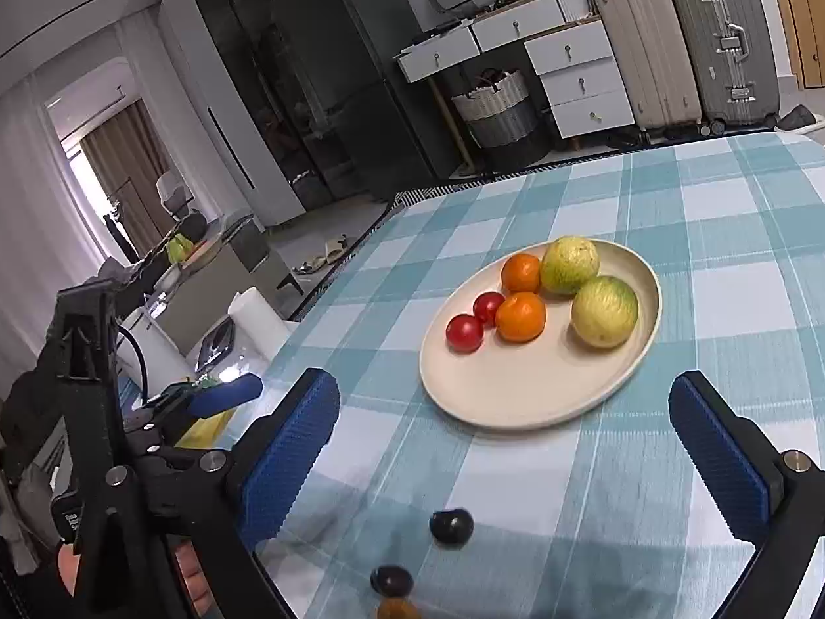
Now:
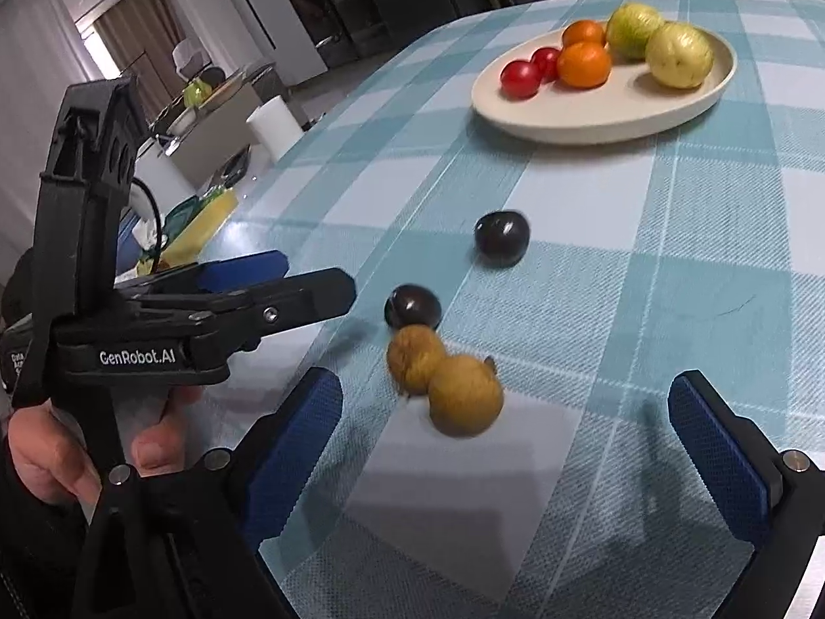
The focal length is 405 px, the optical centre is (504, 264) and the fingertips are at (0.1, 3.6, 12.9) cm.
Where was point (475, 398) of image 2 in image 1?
out of view
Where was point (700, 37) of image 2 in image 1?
[624, 296]
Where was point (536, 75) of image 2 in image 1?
[478, 329]
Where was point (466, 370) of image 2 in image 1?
out of view
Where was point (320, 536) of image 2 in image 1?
out of view
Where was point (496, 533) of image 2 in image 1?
out of view
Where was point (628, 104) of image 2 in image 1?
[561, 365]
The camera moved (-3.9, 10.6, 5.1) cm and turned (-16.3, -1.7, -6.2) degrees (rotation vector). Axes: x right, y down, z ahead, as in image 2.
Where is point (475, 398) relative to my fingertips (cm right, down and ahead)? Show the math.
Same point in image 1: out of view, so can't triangulate
Estimated depth ≈ 13.6 cm
Right of the camera ≈ -1.0 cm
Down from the camera ≈ 4.7 cm
From the fingertips = (right, down, depth) − fingertips = (-1.0, 4.7, 13.6) − (0.1, 3.6, 12.9) = (-1.1, 1.1, 0.7) cm
Would closing now pinch that exact spot? maybe
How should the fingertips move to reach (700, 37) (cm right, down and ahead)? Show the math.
Same point in image 1: (624, 296)
Lens distortion: too large to triangulate
Estimated depth ≈ 22.2 cm
Right of the camera ≈ 13.5 cm
Down from the camera ≈ -15.6 cm
From the fingertips = (right, down, depth) − fingertips = (13.5, -15.6, 22.2) − (0.1, 3.6, 12.9) = (13.4, -19.2, 9.3) cm
Would closing now pinch that exact spot? no
